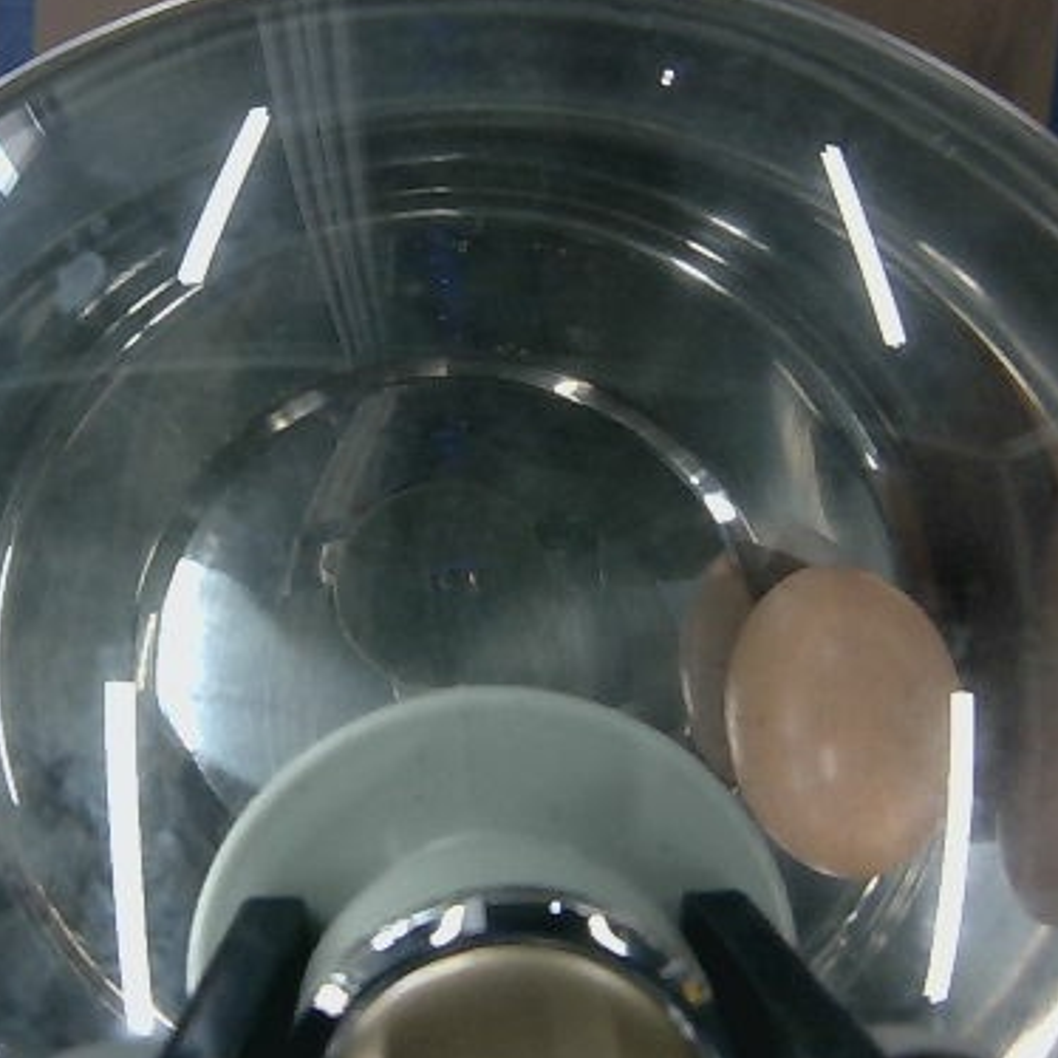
Question: Which way should the gripper drift, right or left, to steer clear of the lid?
Answer: right

Question: Which way would a fan aimed from the egg located at 841,683 at the lid push the air, left or right as seen by the camera?
Answer: left

